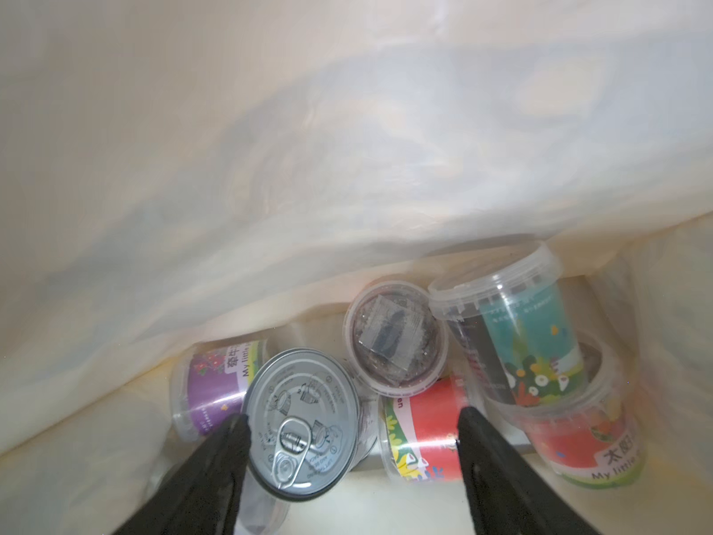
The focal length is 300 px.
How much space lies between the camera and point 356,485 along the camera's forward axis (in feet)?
0.751

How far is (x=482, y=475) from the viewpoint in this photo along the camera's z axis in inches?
3.20

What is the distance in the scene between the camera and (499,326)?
167 millimetres

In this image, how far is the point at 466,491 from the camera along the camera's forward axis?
93mm

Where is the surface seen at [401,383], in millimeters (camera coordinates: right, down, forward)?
(29, 69, 194)

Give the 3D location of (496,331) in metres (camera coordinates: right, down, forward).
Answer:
(0.078, 0.033, 0.169)

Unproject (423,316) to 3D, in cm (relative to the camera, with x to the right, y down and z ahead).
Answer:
(4.4, 3.0, 19.9)

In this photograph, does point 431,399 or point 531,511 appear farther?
point 431,399

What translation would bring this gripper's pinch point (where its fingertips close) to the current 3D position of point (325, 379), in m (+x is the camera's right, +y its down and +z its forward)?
(-0.019, 0.015, 0.090)

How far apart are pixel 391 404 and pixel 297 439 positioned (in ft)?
0.199

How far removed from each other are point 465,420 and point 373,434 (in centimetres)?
12.1

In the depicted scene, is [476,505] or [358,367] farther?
[358,367]

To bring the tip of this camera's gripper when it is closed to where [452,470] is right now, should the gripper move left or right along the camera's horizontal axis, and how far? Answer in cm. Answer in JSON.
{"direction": "right", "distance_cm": 5.9}

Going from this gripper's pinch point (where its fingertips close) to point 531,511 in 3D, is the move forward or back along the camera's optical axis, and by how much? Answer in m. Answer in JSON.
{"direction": "back", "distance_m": 0.036}

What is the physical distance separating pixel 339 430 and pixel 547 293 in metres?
0.138

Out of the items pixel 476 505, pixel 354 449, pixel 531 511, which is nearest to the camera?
pixel 531 511

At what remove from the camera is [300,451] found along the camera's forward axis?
0.177 meters

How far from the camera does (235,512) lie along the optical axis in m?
0.087

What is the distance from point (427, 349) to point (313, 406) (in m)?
0.079

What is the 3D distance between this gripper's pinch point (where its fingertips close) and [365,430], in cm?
10.9

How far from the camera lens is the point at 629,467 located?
7.33 inches

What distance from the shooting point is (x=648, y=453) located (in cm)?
19.9

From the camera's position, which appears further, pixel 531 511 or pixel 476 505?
pixel 476 505

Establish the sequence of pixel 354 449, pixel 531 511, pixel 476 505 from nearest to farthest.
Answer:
pixel 531 511 < pixel 476 505 < pixel 354 449

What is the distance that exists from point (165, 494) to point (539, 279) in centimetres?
17.1

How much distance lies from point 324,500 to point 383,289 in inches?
6.25

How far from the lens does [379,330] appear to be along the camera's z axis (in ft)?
0.654
